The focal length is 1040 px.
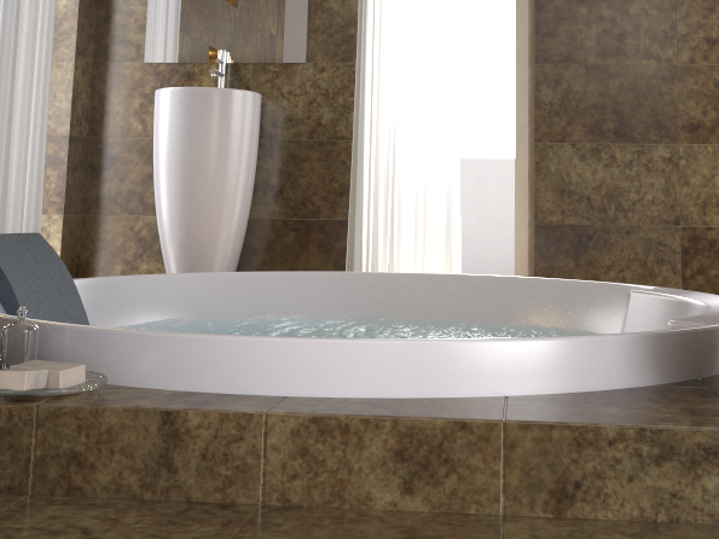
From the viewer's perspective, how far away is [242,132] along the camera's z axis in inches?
176

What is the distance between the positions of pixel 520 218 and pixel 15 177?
2.15 metres

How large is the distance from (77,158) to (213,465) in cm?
355

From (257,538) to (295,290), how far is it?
6.35 ft

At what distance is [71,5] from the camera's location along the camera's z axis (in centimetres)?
472

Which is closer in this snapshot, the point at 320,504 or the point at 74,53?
the point at 320,504

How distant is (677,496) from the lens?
1.47 meters

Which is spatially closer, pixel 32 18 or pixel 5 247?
pixel 5 247

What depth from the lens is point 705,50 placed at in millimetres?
4480

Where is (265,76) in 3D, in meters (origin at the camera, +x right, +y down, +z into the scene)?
(-0.44, -0.88, 4.80)

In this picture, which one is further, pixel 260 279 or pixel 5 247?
pixel 260 279

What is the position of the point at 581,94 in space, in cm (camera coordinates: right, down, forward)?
(99, -77, 458)

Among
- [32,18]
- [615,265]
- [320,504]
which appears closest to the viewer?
[320,504]

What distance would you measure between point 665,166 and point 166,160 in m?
2.16

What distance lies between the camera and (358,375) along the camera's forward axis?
1.67 meters

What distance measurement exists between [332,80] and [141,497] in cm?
337

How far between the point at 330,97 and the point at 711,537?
3.57m

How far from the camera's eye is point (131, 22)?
16.0 ft

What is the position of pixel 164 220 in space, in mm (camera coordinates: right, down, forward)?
(-816, -213, 4516)

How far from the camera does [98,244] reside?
16.3 feet

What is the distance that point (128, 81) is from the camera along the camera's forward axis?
4.90 meters

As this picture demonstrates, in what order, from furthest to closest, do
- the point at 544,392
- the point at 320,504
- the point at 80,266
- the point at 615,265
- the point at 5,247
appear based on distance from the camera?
the point at 80,266 > the point at 615,265 > the point at 5,247 > the point at 544,392 > the point at 320,504

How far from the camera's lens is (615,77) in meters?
4.55
